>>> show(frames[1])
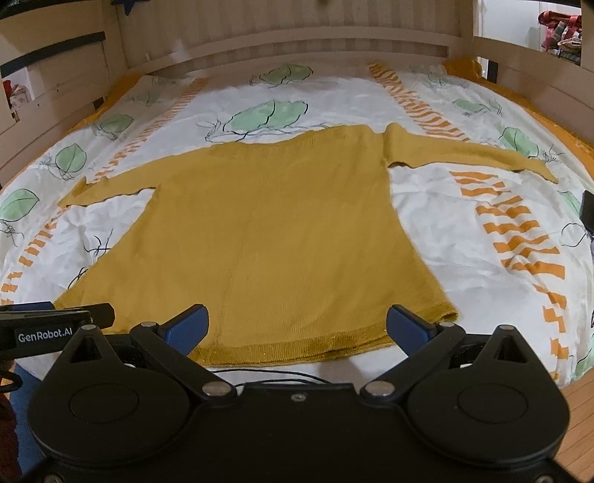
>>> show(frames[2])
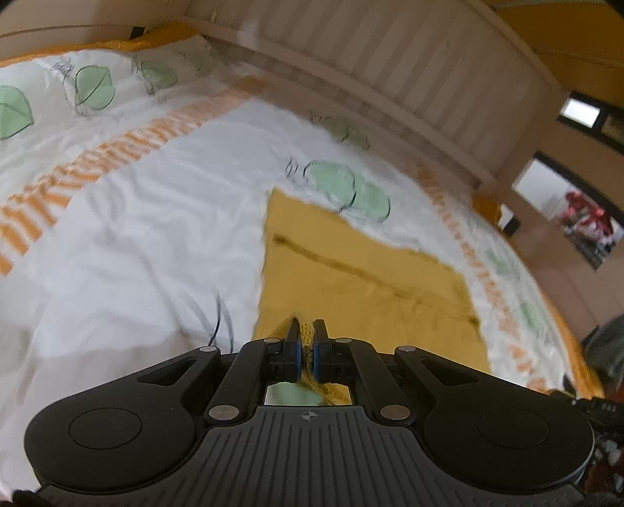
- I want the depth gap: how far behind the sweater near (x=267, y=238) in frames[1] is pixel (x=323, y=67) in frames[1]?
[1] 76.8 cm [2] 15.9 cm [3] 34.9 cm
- [1] 76.8 cm
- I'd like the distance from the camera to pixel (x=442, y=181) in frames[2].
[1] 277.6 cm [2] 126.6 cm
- [2] 126.6 cm
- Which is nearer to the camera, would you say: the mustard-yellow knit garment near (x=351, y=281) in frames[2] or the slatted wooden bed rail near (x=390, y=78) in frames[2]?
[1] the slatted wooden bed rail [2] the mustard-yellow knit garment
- [2] the mustard-yellow knit garment
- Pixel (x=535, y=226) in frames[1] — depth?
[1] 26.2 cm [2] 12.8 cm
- [1] 26.2 cm
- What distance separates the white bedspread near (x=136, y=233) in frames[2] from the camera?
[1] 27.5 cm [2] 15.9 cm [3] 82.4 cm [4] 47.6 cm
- [1] 27.5 cm
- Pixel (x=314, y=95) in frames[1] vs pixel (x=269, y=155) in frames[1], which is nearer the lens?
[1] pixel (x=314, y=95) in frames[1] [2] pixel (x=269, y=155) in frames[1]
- [2] pixel (x=269, y=155) in frames[1]
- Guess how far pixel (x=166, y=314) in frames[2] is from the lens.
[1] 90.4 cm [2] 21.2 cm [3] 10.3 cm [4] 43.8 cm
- [2] 21.2 cm
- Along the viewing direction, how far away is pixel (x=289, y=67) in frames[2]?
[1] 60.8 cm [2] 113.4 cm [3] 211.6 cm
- [2] 113.4 cm
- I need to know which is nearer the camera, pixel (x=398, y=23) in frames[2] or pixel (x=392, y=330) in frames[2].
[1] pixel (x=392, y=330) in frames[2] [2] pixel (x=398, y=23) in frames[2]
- [1] pixel (x=392, y=330) in frames[2]
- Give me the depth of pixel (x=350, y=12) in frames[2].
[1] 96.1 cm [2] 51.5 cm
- [1] 96.1 cm
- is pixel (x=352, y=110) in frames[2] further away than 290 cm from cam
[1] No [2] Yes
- [1] No
